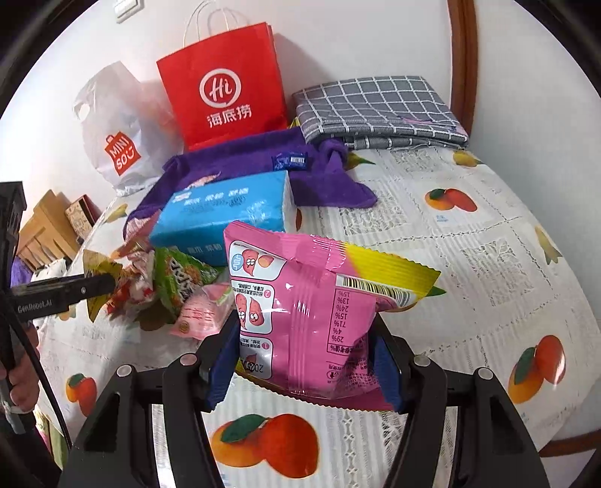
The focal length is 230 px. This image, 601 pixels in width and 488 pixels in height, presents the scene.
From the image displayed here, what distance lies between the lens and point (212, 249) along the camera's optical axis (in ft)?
0.737

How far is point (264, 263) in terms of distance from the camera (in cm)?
9.7

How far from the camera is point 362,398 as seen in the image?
9.5cm

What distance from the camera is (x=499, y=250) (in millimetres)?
198

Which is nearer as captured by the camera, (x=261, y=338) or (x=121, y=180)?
(x=261, y=338)

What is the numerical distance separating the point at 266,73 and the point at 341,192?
293mm

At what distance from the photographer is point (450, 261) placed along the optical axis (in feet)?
0.669

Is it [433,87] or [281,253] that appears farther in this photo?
[433,87]

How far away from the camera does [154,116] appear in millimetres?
361

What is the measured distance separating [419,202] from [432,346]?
0.186m

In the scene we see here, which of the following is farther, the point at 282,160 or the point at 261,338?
the point at 282,160

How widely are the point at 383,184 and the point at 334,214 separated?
0.095 m

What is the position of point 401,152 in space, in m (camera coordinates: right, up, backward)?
(0.175, 0.187, -0.366)

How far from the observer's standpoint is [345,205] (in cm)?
27.8

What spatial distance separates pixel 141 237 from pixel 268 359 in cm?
24.4

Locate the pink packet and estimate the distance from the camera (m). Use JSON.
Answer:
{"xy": [312, 315], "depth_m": 0.086}

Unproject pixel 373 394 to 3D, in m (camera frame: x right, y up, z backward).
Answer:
(0.034, -0.069, -0.096)

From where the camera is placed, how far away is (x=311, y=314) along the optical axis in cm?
8.7
